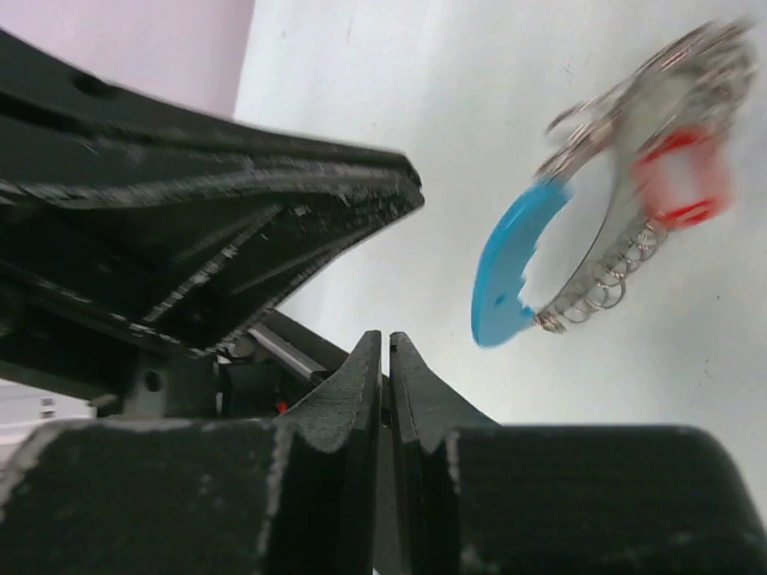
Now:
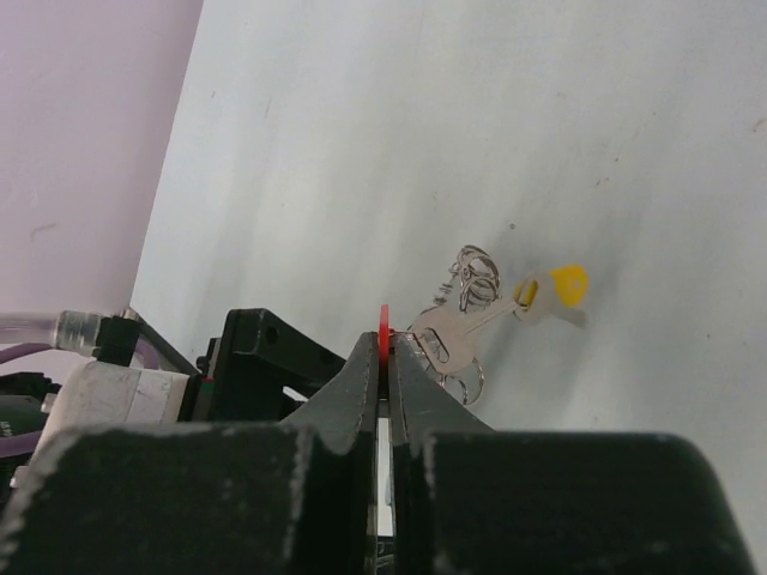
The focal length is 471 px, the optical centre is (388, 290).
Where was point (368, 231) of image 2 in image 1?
[482, 125]
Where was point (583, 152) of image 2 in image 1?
out of view
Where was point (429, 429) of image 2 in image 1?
on the gripper
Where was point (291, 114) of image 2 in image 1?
[375, 28]
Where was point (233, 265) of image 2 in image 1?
hidden
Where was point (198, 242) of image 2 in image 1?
hidden
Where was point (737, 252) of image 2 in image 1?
out of view
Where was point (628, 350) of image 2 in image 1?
out of view
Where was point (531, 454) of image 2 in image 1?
on the gripper
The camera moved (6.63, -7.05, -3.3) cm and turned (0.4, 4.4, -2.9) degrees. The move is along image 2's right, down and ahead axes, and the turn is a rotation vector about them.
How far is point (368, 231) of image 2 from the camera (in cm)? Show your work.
Match in image 1: (482, 125)
Lens distortion: small
With the camera's turn undone = (482, 125) rotated by (-0.4, -4.4, 2.9) degrees = (453, 135)
Parallax in y = 135 - 231 = -96 px
Pixels from centre = 135 - 290 = -155 px
Depth = (focal length * move down - pixels from centre * move ahead) / parallax = (471 * (-7.05) - (-155) * (-3.3)) / (-96) = (-3320.55 - 511.5) / (-96) = -3832.05 / (-96) = 39.9 cm
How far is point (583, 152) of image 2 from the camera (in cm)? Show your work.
Match in image 1: out of view, so can't triangulate
Depth: about 28.0 cm
